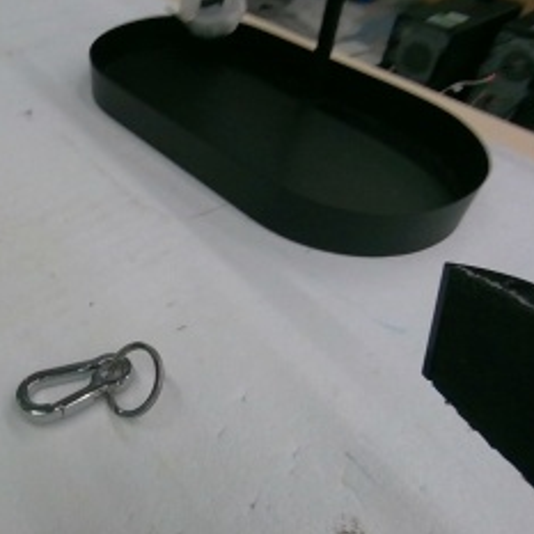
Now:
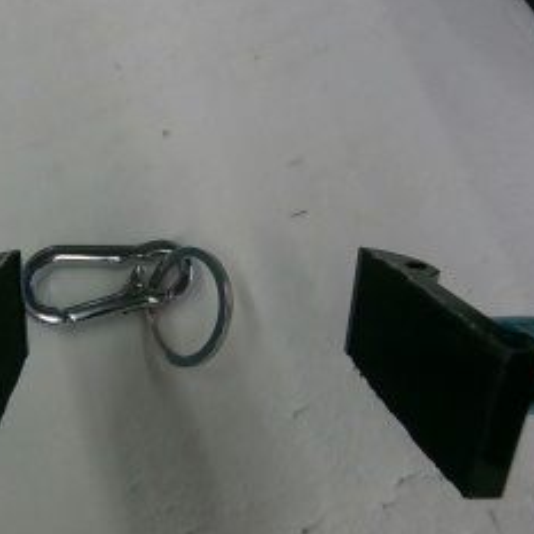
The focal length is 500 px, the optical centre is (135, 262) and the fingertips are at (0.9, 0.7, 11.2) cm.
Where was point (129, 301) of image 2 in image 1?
[94, 389]
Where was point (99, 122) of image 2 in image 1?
[48, 304]
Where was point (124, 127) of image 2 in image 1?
[65, 304]
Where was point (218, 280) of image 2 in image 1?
[152, 354]
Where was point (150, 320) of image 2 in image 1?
[109, 401]
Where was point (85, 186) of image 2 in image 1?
[48, 337]
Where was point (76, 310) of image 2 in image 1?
[61, 403]
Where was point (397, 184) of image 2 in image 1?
[229, 304]
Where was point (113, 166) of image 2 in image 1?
[63, 325]
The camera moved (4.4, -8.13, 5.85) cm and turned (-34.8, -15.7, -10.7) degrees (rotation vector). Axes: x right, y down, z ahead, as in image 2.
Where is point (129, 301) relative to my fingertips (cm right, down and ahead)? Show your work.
In image 1: (94, 389)
Lens distortion: small
With the camera's turn undone = (94, 389) rotated by (34.8, 15.7, 10.7) degrees = (243, 77)
Shift in y = 77 − 301 = -224 px
Pixels from centre = 77 − 262 = -185 px
Depth = (focal length × move down − pixels from centre × move ahead) ÷ shift = (500 × (-8.13) − (-185) × 5.85) ÷ (-224) = (-4065 − (-1082.25)) ÷ (-224) = -2982.75 ÷ (-224) = 13.3 cm
Right of the camera = (x − centre x) × depth ÷ focal length = (129 − 135) × 13.3 ÷ 500 = -0.2 cm
Down from the camera = (y − centre y) × depth ÷ focal length = (301 − 262) × 13.3 ÷ 500 = 1.0 cm
Offset = (right, down, depth) − fingertips = (-0.2, 1.0, 13.3) − (0.9, 0.7, 11.2) = (-1.1, 0.3, 2.1) cm
Between the fingers? no
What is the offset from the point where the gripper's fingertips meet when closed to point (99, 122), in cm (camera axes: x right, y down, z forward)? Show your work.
In image 1: (48, 304)
Lens distortion: small
With the camera's turn undone = (48, 304) rotated by (34.8, 15.7, 10.7) degrees = (212, -32)
Shift in y = -32 − 122 = -154 px
Pixels from centre = -32 − 262 = -294 px
Depth = (focal length × move down − pixels from centre × move ahead) ÷ shift = (500 × (-8.13) − (-294) × 5.85) ÷ (-154) = (-4065 − (-1719.9)) ÷ (-154) = -2345.1 ÷ (-154) = 15.2 cm
Right of the camera = (x − centre x) × depth ÷ focal length = (99 − 135) × 15.2 ÷ 500 = -1.1 cm
Down from the camera = (y − centre y) × depth ÷ focal length = (122 − 262) × 15.2 ÷ 500 = -4.3 cm
Offset = (right, down, depth) − fingertips = (-1.1, -4.3, 15.2) − (0.9, 0.7, 11.2) = (-2.0, -5.0, 4.0) cm
Between the fingers? no
